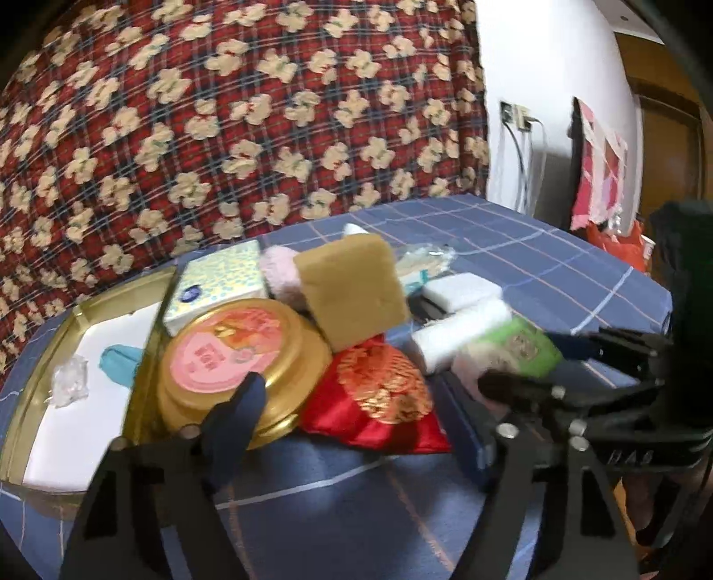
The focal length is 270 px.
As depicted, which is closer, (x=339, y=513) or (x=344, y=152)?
(x=339, y=513)

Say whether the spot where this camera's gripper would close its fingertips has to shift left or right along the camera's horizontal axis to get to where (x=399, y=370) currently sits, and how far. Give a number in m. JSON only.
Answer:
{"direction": "right", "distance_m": 0.029}

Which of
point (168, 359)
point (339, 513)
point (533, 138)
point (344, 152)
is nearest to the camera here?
point (339, 513)

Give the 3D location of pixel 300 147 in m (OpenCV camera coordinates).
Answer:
(-0.093, -0.301, 0.451)

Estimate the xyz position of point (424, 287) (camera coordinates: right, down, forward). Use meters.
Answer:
(0.067, -0.015, 0.231)

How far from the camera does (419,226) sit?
0.448 meters

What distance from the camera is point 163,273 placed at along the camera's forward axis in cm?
28.3

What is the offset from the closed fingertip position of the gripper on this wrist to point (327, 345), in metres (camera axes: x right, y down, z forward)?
(-0.013, -0.009, 0.042)

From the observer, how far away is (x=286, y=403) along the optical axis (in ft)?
0.418

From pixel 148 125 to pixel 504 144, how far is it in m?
0.907

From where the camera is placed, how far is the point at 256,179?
1.458 ft

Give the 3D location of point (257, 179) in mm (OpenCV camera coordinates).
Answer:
(-168, -232, 446)

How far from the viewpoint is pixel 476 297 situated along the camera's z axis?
0.201 meters

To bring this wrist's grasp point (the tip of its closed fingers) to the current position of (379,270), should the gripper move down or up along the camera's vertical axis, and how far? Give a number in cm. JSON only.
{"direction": "up", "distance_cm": 5.6}

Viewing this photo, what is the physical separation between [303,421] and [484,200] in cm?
66.2

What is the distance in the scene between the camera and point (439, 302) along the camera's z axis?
21.3cm

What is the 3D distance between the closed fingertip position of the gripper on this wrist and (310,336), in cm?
4.1

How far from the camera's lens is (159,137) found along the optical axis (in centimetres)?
30.9

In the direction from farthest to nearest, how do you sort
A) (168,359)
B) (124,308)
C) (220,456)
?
(124,308), (168,359), (220,456)

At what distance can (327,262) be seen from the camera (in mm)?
158

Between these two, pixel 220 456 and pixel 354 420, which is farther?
pixel 354 420

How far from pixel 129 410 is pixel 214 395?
0.060 m

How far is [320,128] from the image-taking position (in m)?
0.446

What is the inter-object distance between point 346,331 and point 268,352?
0.178 feet

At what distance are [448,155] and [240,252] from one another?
1.894 ft

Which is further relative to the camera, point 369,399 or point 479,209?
point 479,209

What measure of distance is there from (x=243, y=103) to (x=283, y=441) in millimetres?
500
